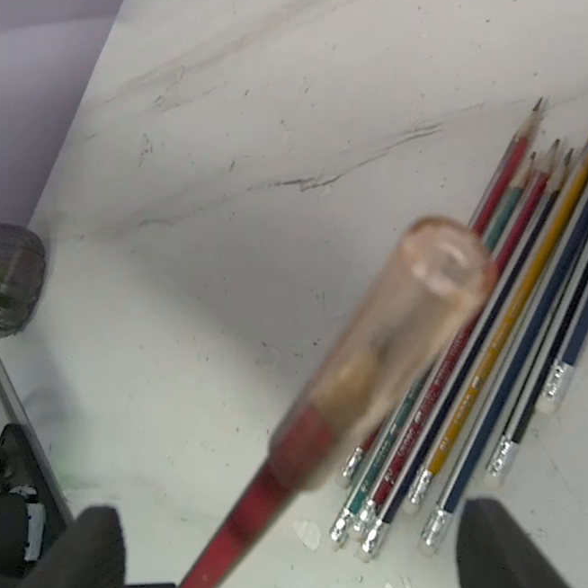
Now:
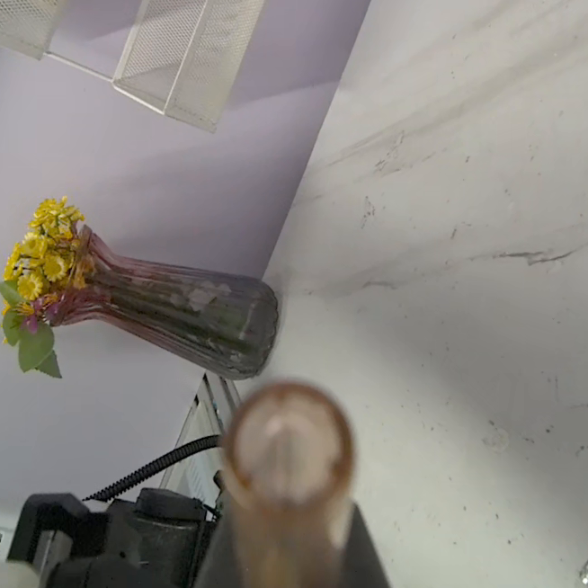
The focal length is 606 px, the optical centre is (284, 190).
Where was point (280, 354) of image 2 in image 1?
[48, 305]
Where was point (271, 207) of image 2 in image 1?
[38, 149]
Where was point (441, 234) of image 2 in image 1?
[220, 167]
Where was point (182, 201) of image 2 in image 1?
out of view
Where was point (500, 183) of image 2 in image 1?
[276, 115]
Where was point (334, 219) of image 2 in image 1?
[109, 159]
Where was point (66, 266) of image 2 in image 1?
out of view
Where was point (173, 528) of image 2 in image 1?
out of view
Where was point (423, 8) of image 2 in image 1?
out of view
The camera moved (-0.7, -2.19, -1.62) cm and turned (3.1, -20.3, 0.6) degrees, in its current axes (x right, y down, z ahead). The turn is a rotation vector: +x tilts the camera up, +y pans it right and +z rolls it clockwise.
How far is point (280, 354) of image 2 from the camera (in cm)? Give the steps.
Same point in image 1: (48, 305)
Lens distortion: small, but non-square pixels can throw off triangulation
Estimated depth ~ 61.5 cm
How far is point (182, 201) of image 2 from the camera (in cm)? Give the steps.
Same point in image 1: out of view, so can't triangulate
Estimated depth ~ 72.2 cm
